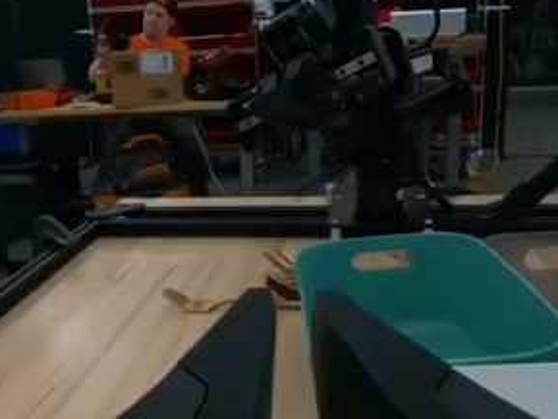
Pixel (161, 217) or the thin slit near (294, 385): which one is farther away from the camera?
Pixel (161, 217).

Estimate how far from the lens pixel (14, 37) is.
Approximately 392.5 centimetres.

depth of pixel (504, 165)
Approximately 399.0 centimetres.

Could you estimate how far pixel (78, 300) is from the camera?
Approximately 62.2 centimetres.

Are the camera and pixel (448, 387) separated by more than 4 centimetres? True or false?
True.

